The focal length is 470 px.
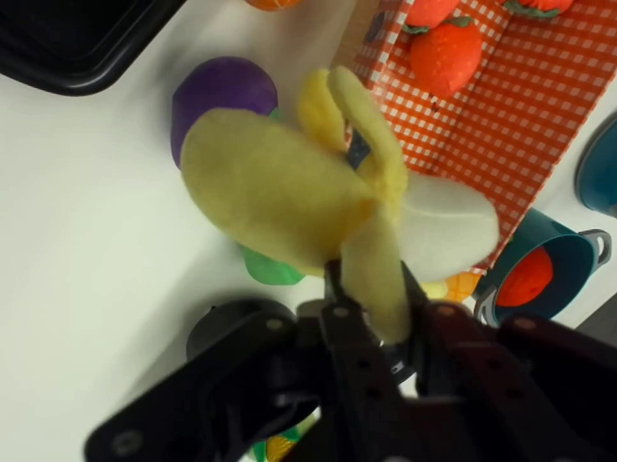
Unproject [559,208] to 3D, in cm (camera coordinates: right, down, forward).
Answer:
(28.3, -2.5, 55.4)

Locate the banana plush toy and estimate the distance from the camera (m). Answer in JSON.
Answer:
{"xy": [276, 187], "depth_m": 0.157}

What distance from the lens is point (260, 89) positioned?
0.293 meters

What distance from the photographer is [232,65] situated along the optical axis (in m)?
0.292

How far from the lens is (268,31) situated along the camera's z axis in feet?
1.085

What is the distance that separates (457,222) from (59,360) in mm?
371

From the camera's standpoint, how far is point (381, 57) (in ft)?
0.869

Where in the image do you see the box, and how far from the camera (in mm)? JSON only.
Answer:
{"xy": [514, 129], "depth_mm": 385}

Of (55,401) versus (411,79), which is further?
(55,401)

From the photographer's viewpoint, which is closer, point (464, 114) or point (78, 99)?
point (78, 99)

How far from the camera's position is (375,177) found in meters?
0.160

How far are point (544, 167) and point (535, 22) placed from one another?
0.116 metres

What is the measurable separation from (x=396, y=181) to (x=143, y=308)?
1.026 feet

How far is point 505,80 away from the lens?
1.295 feet

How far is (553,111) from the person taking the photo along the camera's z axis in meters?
0.364

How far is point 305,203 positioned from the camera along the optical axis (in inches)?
6.22

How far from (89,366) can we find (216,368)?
0.373m

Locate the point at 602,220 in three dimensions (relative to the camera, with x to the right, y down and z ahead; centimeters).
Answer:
(35.5, -1.3, 59.6)

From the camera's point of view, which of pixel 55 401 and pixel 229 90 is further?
pixel 55 401
